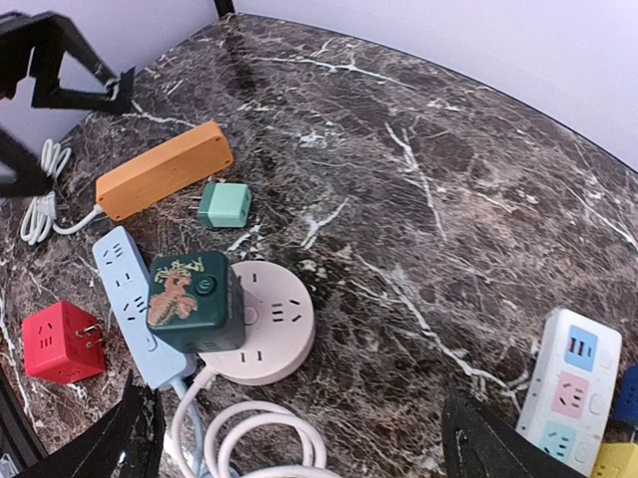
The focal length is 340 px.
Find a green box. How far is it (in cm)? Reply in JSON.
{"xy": [224, 206], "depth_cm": 32.1}
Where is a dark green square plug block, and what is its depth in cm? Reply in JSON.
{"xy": [195, 293], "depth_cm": 20.5}
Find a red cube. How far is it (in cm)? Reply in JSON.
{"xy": [63, 334], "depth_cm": 23.3}
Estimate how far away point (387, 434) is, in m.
0.23
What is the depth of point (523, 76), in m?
0.39
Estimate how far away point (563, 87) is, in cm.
35.9
